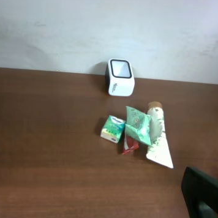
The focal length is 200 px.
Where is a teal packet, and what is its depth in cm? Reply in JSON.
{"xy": [138, 125], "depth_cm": 52.4}
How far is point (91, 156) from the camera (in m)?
0.504
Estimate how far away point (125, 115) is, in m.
0.643
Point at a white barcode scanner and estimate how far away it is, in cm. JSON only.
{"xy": [120, 76], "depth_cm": 69.6}
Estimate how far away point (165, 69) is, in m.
0.829
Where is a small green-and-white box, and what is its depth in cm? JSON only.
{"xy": [113, 128], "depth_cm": 54.7}
